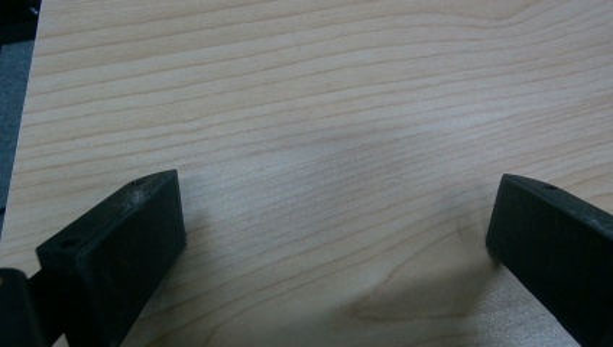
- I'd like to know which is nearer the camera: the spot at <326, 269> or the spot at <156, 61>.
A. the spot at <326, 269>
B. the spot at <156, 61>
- A.
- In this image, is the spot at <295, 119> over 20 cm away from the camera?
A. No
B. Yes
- A.
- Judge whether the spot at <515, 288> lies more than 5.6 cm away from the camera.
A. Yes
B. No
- A.
